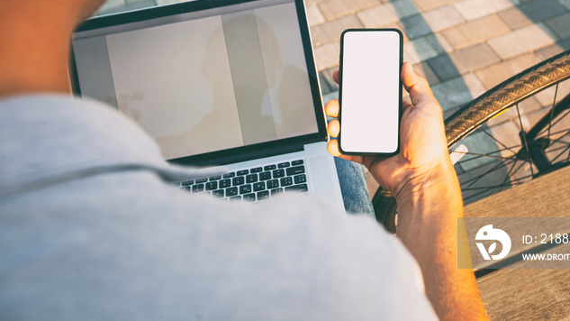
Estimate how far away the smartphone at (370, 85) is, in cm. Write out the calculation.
Edges: (370, 28), (370, 155)
True size parallel to the image plane ≈ 14.8 cm
Size in the image = 155 − 28 = 127 px
Focal length ≈ 830 px
Depth = focal length × true size ÷ size in the image = 830 × 14.8 ÷ 127 = 96.7 cm
